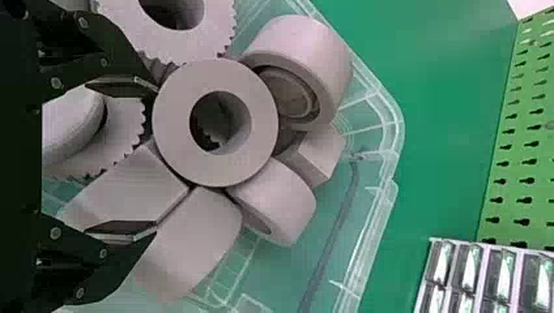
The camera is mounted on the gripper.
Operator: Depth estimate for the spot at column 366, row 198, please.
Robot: About 26.5 cm from the camera.
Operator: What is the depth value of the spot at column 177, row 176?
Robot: 21.6 cm.
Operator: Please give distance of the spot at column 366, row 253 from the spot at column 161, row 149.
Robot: About 19.1 cm, straight-line.
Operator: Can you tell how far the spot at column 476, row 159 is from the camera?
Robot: I'd estimate 64.8 cm.
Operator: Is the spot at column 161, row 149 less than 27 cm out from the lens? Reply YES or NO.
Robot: YES
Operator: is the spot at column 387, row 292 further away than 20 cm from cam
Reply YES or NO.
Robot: YES
